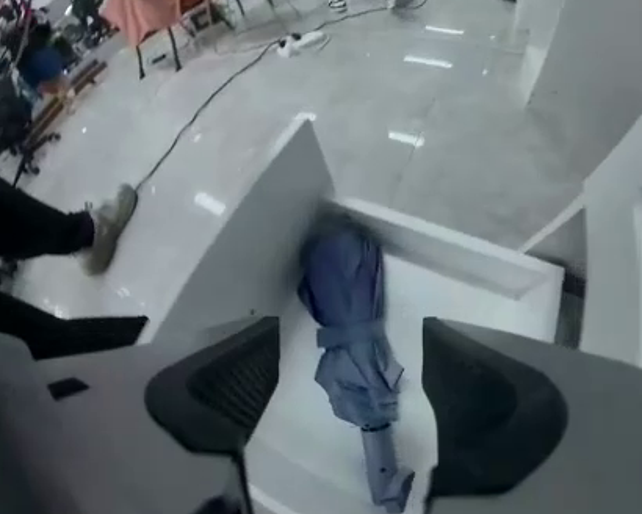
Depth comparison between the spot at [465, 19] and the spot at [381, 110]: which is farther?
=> spot at [465, 19]
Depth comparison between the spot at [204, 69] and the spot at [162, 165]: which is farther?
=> spot at [204, 69]
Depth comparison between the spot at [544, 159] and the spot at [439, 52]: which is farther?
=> spot at [439, 52]
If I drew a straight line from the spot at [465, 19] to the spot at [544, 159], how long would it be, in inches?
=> 40.9
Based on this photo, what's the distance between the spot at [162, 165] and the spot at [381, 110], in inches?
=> 30.3
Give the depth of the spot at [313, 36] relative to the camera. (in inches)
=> 31.3
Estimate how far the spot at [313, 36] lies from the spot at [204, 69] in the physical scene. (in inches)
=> 24.7
